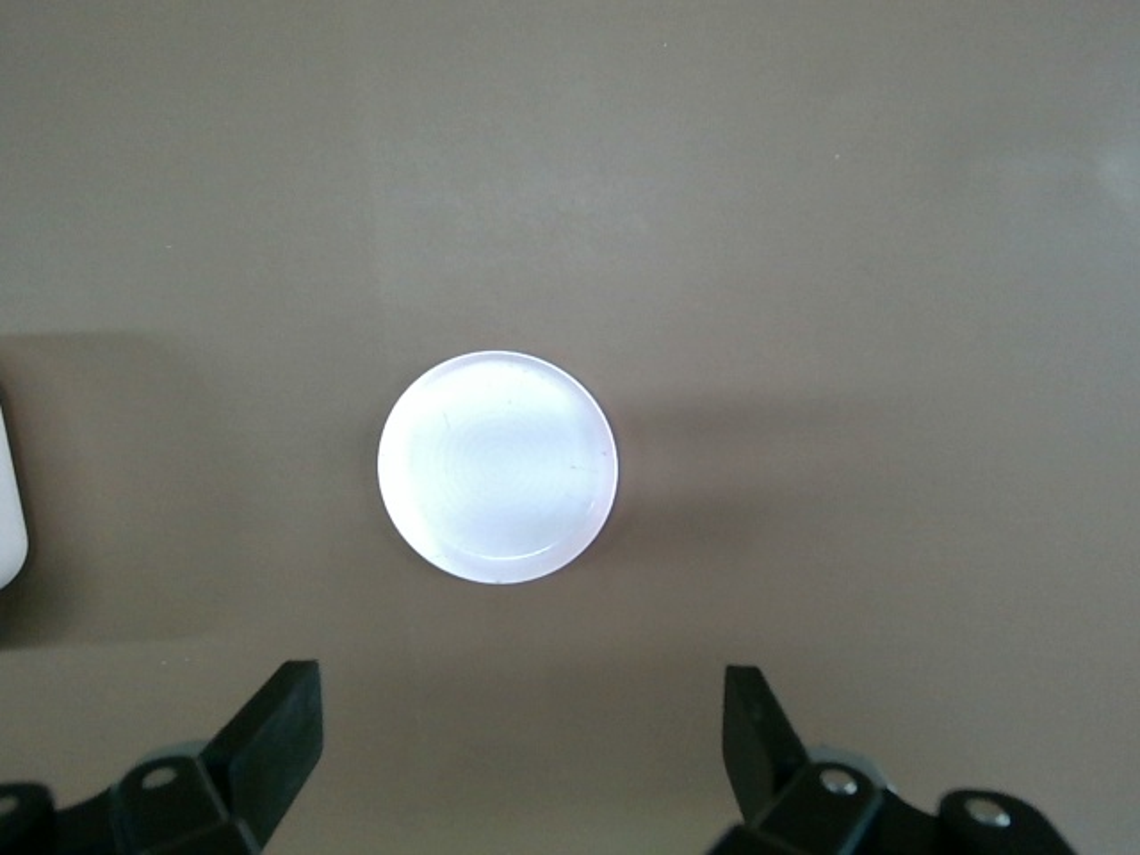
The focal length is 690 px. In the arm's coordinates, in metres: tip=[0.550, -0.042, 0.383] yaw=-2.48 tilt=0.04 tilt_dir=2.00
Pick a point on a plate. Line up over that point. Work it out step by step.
Plate: at (496, 458)
Where the gripper would land: (560, 431)
Error right in the picture ≈ -0.051 m
Error up in the picture ≈ -0.021 m
Picture right, in the arm's axes = (cos(yaw), sin(yaw)) = (cos(-2.48), sin(-2.48)) = (-0.789, -0.614)
Picture up, in the arm's axes = (-sin(yaw), cos(yaw)) = (0.614, -0.789)
Move = error right × picture right + error up × picture up = -0.051 × (-0.789, -0.614) + (-0.021) × (0.614, -0.789) = (0.027, 0.048) m
Goal = tip + move = (0.550, -0.042) + (0.027, 0.048) = (0.577, 0.006) m
Length of the move = √(0.027² + 0.048²) = 0.055 m
Lined up to begin with (within 0.02 m)? 0.055 ≥ 0.02, so no
